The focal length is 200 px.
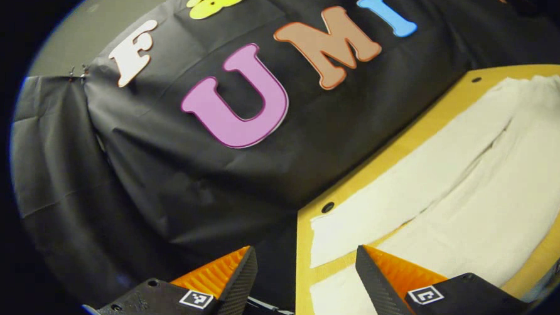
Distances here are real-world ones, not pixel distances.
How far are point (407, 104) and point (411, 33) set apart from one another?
0.367 meters

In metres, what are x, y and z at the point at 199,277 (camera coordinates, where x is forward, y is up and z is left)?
(0.092, -0.079, 0.051)

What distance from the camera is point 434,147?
45.2cm

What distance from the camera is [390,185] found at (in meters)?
0.491

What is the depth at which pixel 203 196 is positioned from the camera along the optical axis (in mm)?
680

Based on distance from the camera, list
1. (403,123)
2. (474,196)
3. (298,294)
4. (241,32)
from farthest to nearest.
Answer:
(403,123)
(241,32)
(298,294)
(474,196)

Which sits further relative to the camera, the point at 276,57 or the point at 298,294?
the point at 276,57

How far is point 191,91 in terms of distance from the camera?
60.5 centimetres

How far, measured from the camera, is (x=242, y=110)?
0.632 m

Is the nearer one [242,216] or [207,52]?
[207,52]

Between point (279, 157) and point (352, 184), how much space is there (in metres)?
0.287

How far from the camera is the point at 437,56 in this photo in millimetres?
558

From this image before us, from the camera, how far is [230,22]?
21.55 inches

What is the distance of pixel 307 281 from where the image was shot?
0.395 meters

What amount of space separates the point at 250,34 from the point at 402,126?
2.289 ft

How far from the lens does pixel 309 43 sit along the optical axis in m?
0.576

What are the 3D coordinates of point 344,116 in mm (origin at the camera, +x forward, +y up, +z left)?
(663, 165, -222)

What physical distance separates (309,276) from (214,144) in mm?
537

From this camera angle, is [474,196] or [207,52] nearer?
[474,196]

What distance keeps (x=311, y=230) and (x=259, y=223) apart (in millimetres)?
229

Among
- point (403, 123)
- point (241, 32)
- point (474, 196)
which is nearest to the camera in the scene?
point (474, 196)

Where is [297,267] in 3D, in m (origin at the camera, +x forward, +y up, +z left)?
(0.481, -0.348, -0.039)

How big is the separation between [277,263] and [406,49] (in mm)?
1134
